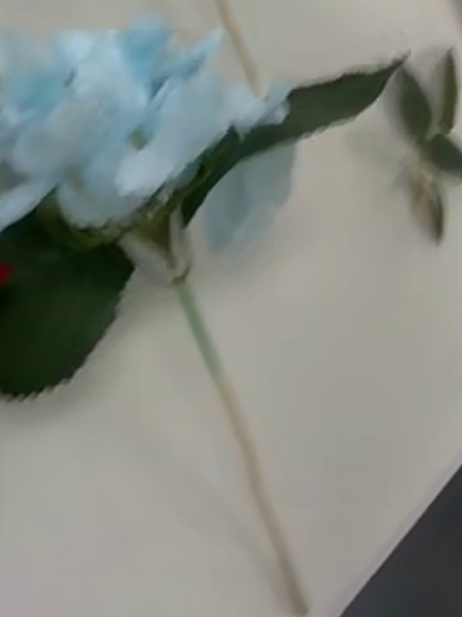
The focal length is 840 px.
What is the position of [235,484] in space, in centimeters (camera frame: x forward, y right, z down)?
(42.9, 0.2, 8.4)

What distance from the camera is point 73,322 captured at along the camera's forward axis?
30.5 centimetres

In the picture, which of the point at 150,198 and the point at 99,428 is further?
the point at 99,428

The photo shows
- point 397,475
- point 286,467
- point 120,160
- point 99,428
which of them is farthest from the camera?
point 397,475

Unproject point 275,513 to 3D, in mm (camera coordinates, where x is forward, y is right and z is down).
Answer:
(446, 23, 102)

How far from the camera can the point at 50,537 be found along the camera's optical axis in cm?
35.9

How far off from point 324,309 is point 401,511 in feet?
0.428

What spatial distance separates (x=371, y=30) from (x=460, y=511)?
1.506 metres

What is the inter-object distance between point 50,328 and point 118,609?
0.465 ft

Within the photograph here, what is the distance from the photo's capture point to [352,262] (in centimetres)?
50.5

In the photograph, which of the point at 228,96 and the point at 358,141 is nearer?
the point at 228,96

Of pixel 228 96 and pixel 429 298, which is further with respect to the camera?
pixel 429 298

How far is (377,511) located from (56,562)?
0.209 m

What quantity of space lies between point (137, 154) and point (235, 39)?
199 millimetres

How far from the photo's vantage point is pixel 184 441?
1.341 ft

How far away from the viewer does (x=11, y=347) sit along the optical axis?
30.6 cm

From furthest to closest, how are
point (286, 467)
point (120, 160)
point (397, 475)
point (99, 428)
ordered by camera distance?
1. point (397, 475)
2. point (286, 467)
3. point (99, 428)
4. point (120, 160)

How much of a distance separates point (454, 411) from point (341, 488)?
0.121m

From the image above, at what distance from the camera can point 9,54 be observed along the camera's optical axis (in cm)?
30.5

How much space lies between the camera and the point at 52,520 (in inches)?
14.19

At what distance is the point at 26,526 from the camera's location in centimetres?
35.2

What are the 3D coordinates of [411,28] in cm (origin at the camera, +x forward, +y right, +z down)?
(57.3, 12.9, -20.0)

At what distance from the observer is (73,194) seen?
0.933ft
